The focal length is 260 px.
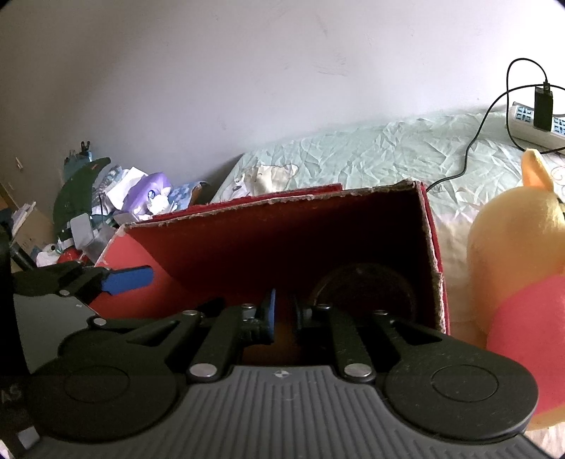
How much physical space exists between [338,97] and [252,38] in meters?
0.210

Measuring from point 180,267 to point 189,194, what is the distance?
0.327 meters

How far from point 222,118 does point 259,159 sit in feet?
0.471

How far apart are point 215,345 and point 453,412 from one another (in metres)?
0.062

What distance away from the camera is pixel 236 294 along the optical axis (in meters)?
0.299

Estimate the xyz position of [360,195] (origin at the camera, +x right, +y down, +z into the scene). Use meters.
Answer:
(0.048, -0.021, 0.157)

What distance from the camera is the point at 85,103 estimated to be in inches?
23.16

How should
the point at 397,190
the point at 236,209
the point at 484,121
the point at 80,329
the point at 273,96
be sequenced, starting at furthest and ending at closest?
1. the point at 273,96
2. the point at 484,121
3. the point at 236,209
4. the point at 397,190
5. the point at 80,329

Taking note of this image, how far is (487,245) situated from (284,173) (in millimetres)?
370

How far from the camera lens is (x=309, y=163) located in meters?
0.458

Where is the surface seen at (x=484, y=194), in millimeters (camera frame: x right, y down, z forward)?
(255, -44, 258)

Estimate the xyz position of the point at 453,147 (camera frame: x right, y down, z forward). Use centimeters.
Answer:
(27.6, -13.3, 34.5)

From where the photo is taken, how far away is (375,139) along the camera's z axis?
44.2 centimetres

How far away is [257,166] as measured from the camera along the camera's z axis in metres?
0.514

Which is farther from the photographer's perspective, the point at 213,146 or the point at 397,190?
the point at 213,146

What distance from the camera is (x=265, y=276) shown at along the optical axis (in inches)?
10.09

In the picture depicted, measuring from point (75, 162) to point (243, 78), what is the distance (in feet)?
2.430

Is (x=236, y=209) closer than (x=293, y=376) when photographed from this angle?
No

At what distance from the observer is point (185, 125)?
0.599 m

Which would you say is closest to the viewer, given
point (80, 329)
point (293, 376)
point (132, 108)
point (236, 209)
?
point (293, 376)

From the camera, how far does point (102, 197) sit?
0.543m

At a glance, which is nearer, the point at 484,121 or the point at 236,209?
the point at 236,209

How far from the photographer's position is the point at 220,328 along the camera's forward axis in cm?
7.6
